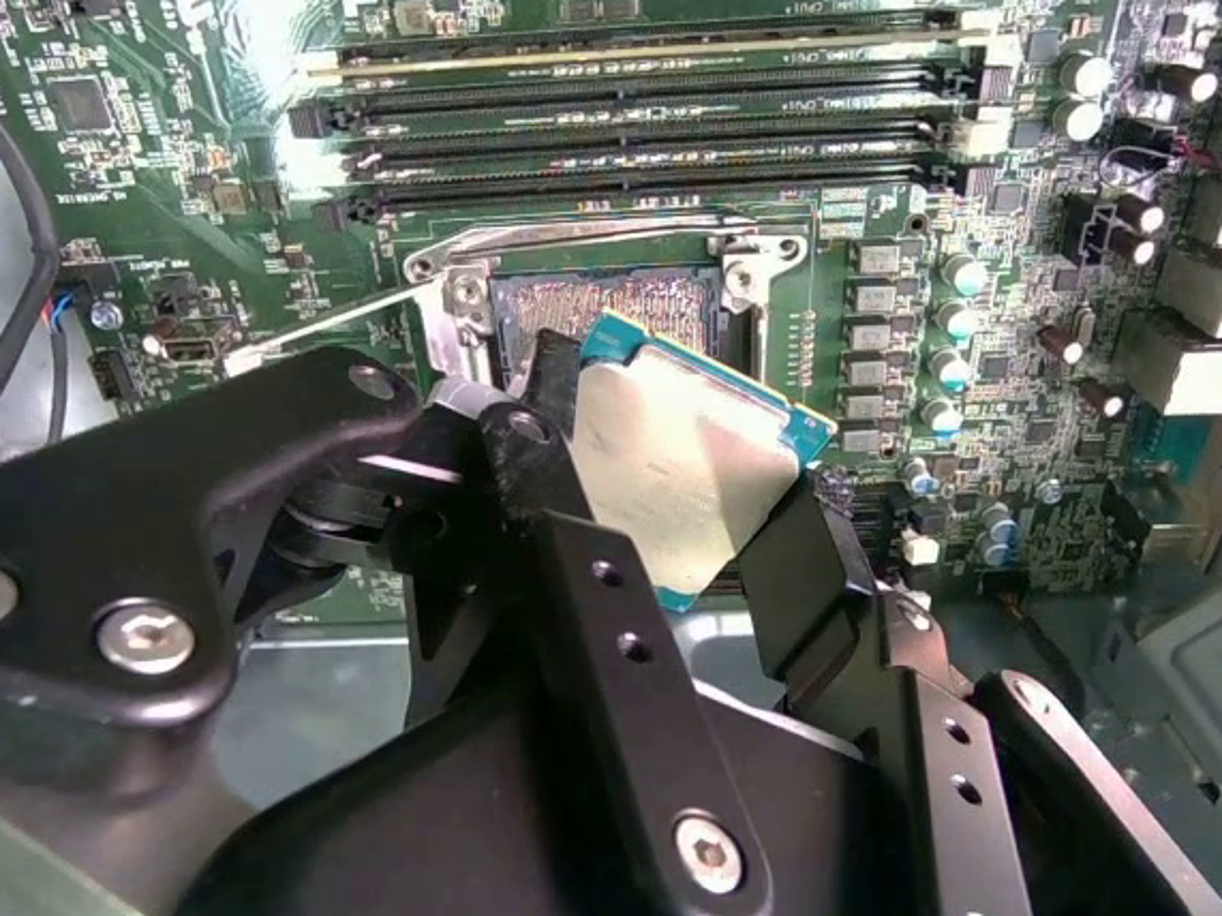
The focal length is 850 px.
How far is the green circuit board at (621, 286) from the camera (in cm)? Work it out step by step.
True size ≈ 28.5 cm
Endpoints: (63, 286), (1150, 286)
Size in pixels = 1150 - 63 = 1087 px
Depth = focal length · true size / size in pixels = 850 · 28.5 / 1087 = 22.3 cm
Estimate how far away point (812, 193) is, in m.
0.207
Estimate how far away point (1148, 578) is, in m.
0.242
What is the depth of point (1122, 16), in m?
0.187
